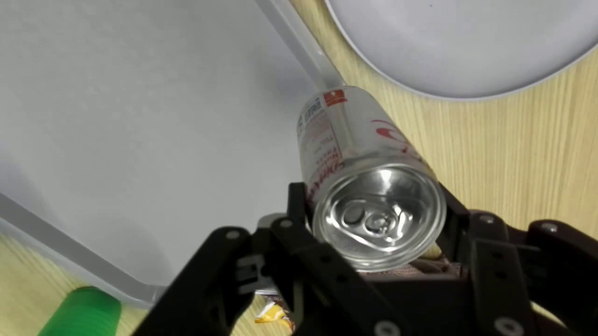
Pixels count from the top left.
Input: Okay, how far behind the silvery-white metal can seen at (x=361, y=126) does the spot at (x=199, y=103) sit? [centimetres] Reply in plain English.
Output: 11 cm behind.
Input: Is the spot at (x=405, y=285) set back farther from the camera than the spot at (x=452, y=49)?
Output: no
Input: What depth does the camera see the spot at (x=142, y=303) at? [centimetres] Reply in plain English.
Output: 35 cm from the camera.
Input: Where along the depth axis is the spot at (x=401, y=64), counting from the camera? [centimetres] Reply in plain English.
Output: It's roughly 26 cm from the lens.
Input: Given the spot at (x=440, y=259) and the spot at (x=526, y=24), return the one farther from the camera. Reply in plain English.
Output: The spot at (x=440, y=259) is the more distant one.
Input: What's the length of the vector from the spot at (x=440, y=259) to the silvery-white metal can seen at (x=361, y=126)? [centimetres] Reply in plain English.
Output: Straight line: 29 cm.
